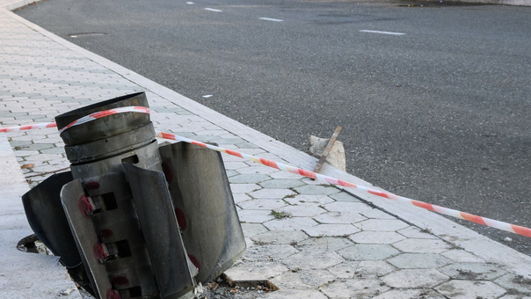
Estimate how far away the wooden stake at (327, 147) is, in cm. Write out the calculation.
Opposite edges: (340, 126), (315, 172)
Actual span ≈ 43.6 cm
Span in pixels = sqrt((340 - 315)^2 + (172 - 126)^2) = 52 px
Focal length ≈ 650 px
Distance from the camera = focal length * actual span / span in pixels = 650 * 43.6 / 52 = 545.0 cm
